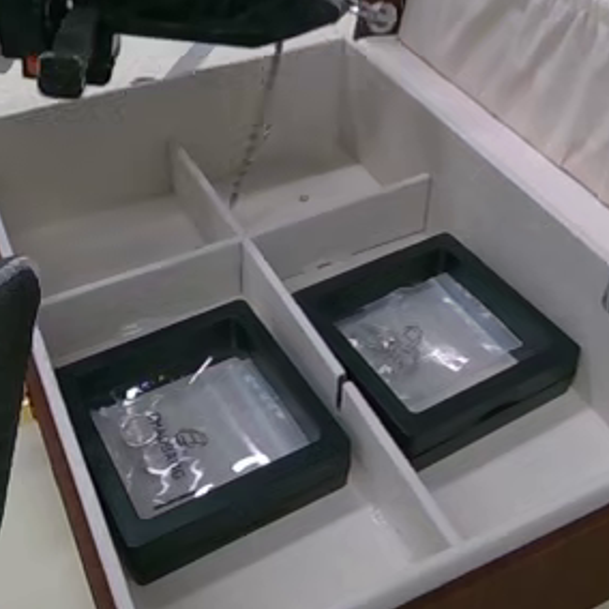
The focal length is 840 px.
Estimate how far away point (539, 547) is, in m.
0.183
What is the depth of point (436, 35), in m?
0.338
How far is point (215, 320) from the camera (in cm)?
27.6
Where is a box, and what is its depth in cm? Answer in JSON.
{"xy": [466, 397], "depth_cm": 24.9}
